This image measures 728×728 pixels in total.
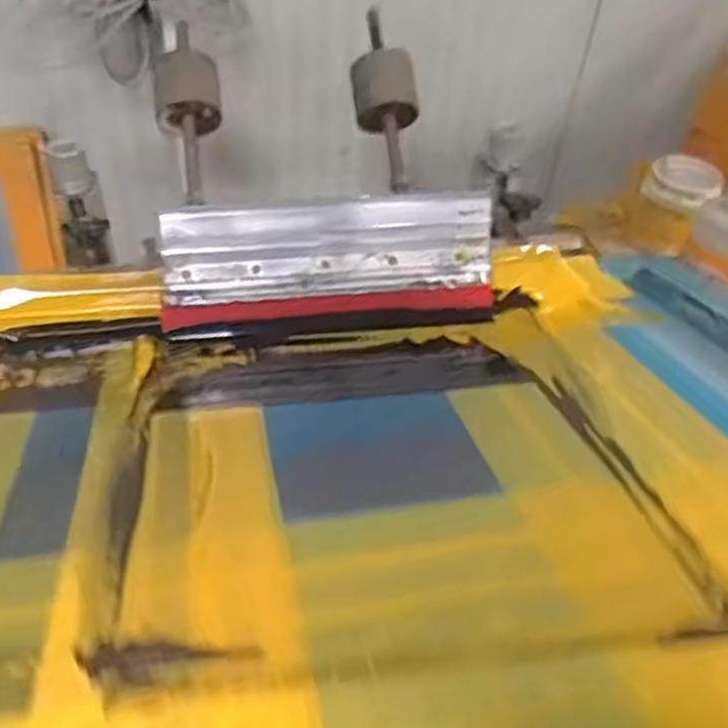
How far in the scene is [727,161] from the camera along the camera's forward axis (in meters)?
1.061

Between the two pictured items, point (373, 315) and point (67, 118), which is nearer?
point (373, 315)

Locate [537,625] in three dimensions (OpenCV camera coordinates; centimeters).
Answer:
(9.6, 14.5, 42.5)

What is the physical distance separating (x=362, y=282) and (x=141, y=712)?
0.513m

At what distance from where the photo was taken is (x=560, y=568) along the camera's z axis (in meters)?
0.466

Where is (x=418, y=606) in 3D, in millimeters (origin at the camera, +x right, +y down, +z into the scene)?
(31, 139, 438)

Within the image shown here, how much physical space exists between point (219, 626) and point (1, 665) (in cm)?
11.6

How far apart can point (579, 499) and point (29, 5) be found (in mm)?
951

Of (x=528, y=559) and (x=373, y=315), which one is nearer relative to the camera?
(x=528, y=559)

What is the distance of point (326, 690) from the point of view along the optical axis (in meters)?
0.391

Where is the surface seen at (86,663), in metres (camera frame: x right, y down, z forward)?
(-0.148, 0.160, 0.407)

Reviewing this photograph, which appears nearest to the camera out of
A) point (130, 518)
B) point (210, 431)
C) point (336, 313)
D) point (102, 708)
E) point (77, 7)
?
point (102, 708)

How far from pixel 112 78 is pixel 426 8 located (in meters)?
0.467

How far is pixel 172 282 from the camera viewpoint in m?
0.772

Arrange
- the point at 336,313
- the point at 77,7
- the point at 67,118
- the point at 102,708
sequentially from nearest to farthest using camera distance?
the point at 102,708
the point at 336,313
the point at 77,7
the point at 67,118

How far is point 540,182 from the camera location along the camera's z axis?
54.45 inches

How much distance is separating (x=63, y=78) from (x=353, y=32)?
0.425 meters

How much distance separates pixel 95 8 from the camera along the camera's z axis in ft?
3.355

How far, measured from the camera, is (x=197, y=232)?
766 mm

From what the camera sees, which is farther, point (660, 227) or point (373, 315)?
point (660, 227)

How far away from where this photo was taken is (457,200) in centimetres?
79.3

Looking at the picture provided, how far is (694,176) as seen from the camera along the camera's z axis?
1032 millimetres

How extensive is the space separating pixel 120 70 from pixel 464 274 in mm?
618
